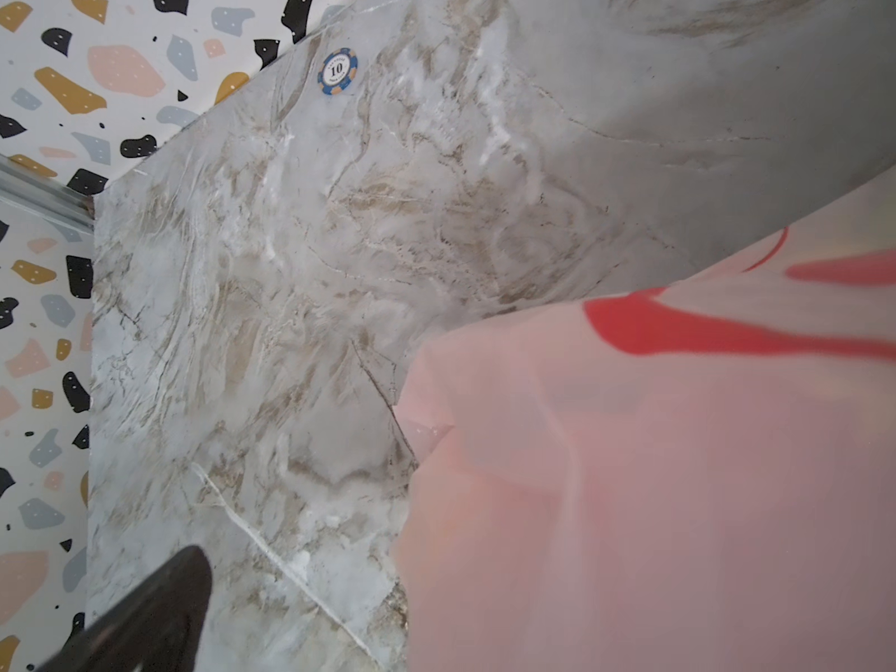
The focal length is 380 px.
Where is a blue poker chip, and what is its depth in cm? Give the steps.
Pixel: (337, 70)
Edge pixels: (321, 88), (354, 55)
Size in pixels = √((354 - 321)² + (88 - 55)²) = 47 px
Physical size ≈ 3.9 cm
Distance from the camera = focal length · physical size / size in pixels = 380 · 3.9 / 47 = 31.5 cm
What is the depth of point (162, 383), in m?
0.36
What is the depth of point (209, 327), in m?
0.34
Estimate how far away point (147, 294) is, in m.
0.39
